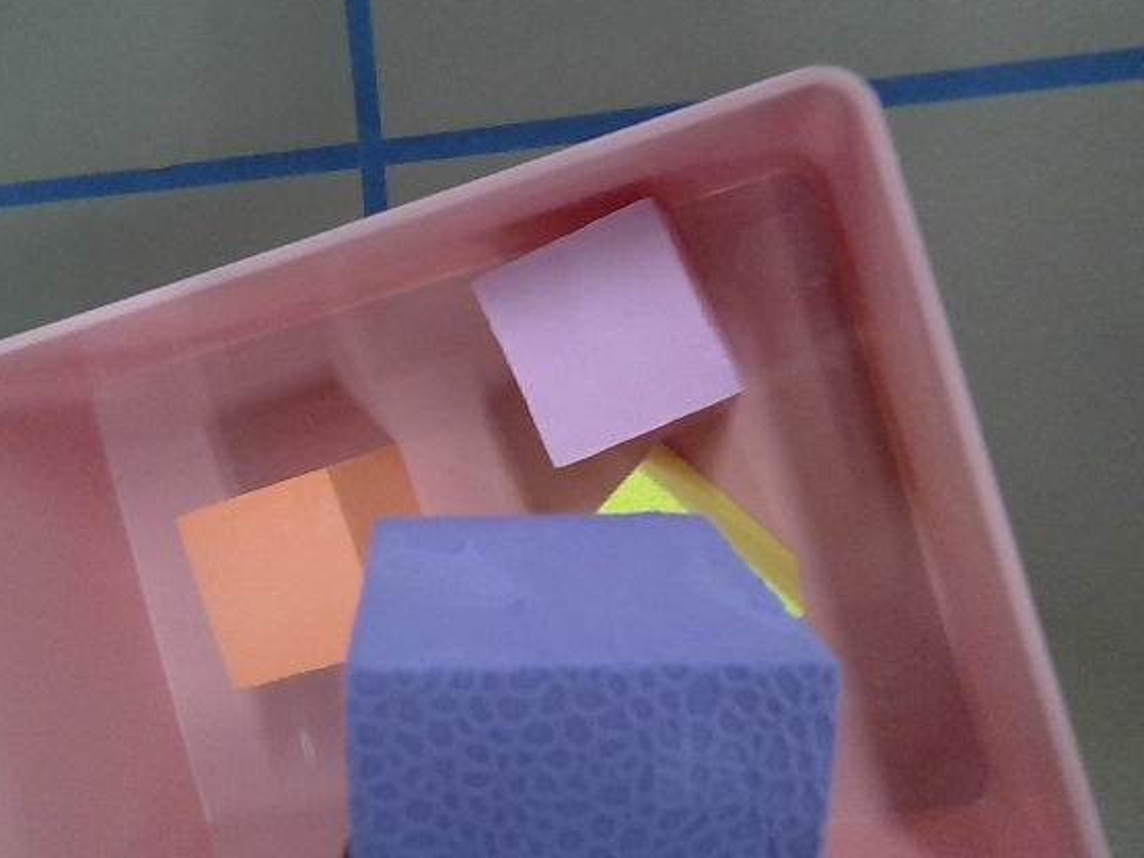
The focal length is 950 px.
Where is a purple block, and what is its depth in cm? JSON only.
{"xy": [579, 684], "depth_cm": 9.3}
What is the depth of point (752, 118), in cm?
24.0
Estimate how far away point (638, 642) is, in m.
0.098
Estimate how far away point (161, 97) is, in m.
0.387
